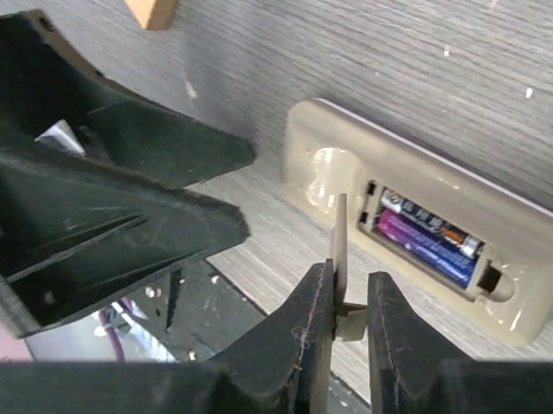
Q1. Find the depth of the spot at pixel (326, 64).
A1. About 22.5 centimetres from the camera.

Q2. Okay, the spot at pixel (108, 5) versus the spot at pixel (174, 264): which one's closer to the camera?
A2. That would be the spot at pixel (174, 264).

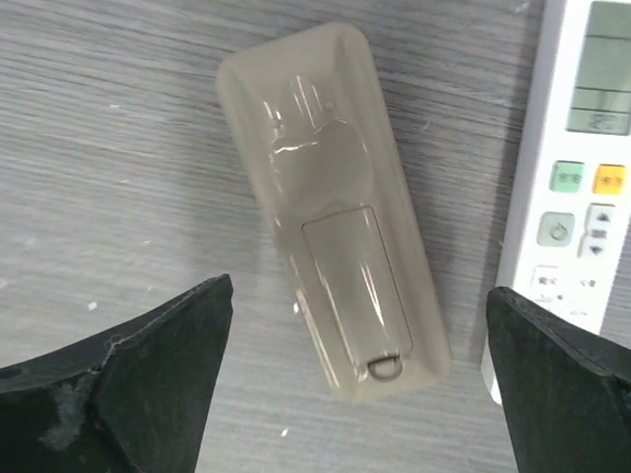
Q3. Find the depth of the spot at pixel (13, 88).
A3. About 17.1 centimetres from the camera.

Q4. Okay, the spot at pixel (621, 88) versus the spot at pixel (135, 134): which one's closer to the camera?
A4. That would be the spot at pixel (621, 88).

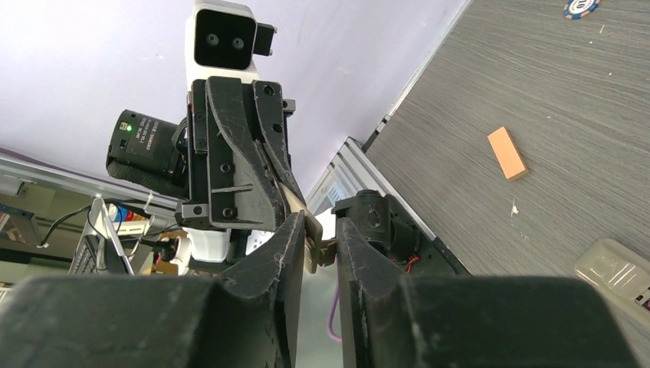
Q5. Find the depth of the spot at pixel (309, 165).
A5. About 77.0 centimetres from the camera.

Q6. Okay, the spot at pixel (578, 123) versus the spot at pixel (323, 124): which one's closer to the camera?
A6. That would be the spot at pixel (578, 123).

